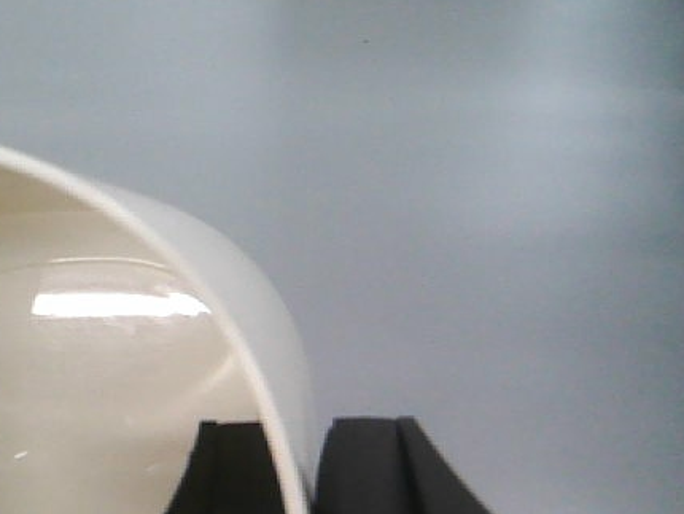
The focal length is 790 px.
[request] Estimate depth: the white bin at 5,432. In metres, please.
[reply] 0.165 m
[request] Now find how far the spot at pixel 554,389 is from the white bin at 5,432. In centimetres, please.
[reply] 113.5 cm
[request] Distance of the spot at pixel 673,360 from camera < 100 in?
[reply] yes
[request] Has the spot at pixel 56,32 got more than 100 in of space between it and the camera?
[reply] no
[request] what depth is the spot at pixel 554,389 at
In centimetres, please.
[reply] 121.6 cm
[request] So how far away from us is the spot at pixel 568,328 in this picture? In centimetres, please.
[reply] 129.7 cm
